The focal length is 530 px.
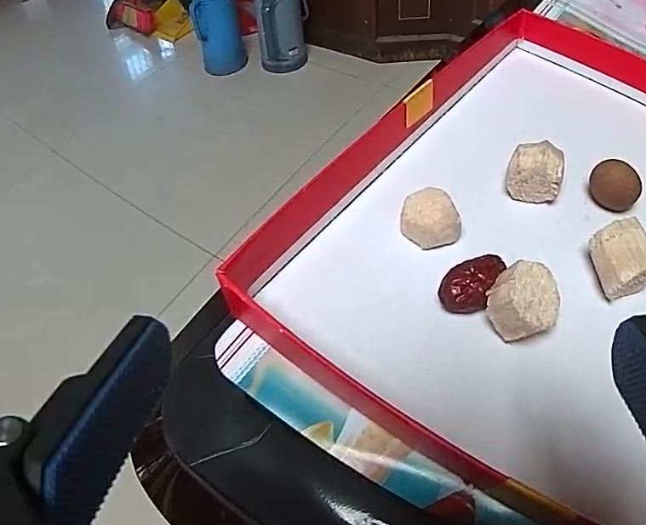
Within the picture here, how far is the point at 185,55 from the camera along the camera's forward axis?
1.774 meters

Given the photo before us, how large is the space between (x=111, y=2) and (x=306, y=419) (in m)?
2.326

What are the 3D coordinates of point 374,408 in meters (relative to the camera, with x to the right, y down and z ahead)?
(0.016, 0.048, 0.168)

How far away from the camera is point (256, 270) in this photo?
0.206 metres

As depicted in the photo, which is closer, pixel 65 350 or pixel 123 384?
pixel 123 384

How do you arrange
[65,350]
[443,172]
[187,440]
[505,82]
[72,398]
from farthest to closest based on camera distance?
[65,350] > [505,82] > [443,172] > [187,440] > [72,398]

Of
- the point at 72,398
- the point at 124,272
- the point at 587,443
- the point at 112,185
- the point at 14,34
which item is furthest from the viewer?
the point at 14,34

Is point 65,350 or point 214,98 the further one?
point 214,98

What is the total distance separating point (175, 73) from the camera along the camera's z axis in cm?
170.3

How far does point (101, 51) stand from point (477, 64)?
6.604 ft

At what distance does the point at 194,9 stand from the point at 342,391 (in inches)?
62.55

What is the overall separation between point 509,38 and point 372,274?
189 millimetres

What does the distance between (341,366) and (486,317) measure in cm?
5.9

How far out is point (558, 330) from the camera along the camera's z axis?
190 millimetres

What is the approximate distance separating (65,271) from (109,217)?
193 mm

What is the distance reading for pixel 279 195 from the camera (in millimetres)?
1316

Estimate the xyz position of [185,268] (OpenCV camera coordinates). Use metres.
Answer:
(-0.320, 0.020, 1.201)

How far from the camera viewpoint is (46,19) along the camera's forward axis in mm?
2178

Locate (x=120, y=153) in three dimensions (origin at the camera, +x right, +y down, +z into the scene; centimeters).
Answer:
(-61.6, -30.5, 147.2)

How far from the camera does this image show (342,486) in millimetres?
171

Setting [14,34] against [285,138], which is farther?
[14,34]

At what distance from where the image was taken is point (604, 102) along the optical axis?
10.72 inches

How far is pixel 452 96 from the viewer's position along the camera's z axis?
0.878 feet
